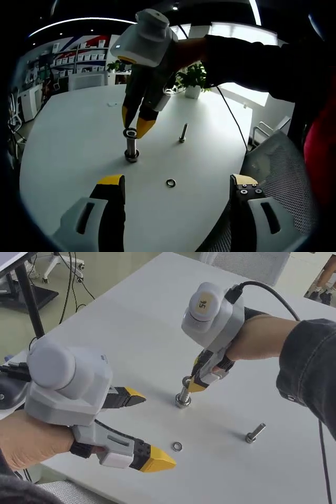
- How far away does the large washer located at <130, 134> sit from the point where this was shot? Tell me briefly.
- Around 20.3 cm.
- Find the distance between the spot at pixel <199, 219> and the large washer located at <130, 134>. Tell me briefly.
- About 20.2 cm apart.
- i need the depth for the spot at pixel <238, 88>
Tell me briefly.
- 217.3 cm.
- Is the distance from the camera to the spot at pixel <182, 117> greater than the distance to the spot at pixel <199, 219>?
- Yep.
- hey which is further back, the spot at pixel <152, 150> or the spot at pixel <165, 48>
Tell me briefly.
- the spot at pixel <152, 150>
